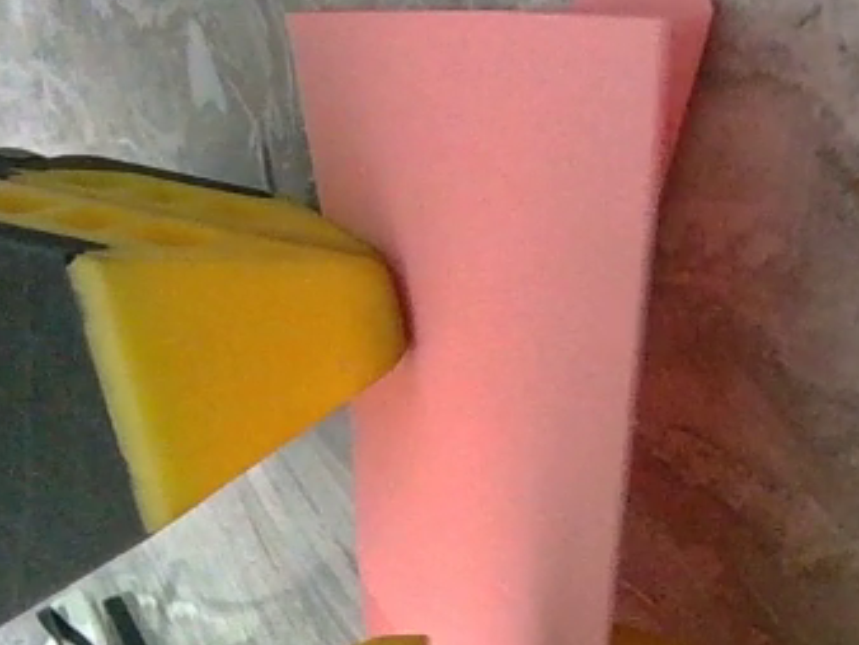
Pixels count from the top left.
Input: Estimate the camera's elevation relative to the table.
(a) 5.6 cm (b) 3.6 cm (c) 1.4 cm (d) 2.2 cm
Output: a
